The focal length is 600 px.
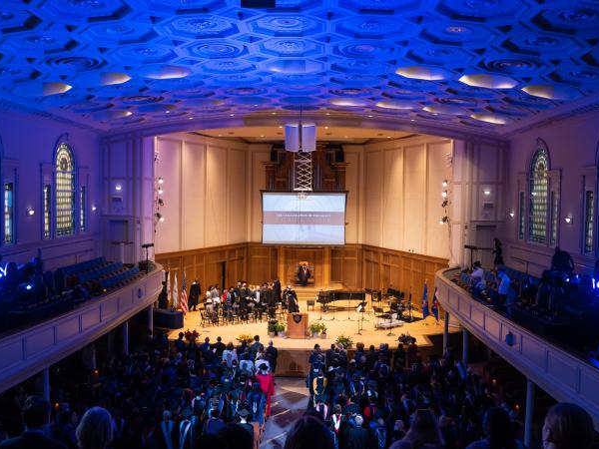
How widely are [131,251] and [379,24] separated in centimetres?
1550

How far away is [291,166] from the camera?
30046 millimetres

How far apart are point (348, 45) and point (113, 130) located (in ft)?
44.2

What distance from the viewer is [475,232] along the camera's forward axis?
22964mm

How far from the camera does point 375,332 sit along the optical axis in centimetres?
2271

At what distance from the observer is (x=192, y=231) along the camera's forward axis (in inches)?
1084

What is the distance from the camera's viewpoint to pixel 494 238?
897 inches

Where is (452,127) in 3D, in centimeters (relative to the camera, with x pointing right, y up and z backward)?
(576, 366, -2270)

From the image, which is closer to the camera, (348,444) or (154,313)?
(348,444)

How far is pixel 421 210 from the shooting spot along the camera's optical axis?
1059 inches

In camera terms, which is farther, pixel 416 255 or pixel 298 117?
pixel 416 255

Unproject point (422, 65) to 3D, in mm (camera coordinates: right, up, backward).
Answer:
(2781, 3592, -13614)

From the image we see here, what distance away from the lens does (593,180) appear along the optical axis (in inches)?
624

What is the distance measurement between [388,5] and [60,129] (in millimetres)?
13629

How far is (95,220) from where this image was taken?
22.9 metres

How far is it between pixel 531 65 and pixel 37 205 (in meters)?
14.2

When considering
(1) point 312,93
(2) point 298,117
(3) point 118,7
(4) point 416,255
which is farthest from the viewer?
(4) point 416,255

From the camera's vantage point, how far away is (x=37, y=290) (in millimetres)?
12850

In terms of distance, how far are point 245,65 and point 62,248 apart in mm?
9854

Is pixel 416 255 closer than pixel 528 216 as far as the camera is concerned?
No

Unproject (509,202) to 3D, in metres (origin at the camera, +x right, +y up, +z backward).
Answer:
(7.85, 0.84, -22.54)

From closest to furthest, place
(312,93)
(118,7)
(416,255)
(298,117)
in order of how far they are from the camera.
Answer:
(118,7)
(312,93)
(298,117)
(416,255)

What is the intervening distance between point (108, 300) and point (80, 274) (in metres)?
1.44
